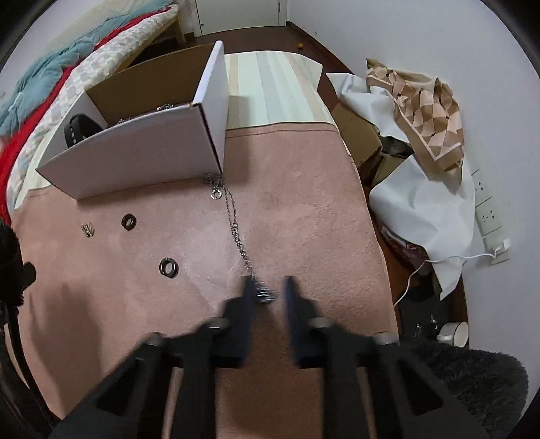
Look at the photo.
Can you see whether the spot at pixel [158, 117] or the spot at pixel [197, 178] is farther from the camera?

the spot at pixel [197, 178]

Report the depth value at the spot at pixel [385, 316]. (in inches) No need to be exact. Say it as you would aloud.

five inches

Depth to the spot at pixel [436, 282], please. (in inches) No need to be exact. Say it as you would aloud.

seventeen inches

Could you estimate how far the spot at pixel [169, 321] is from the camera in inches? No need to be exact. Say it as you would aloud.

five inches

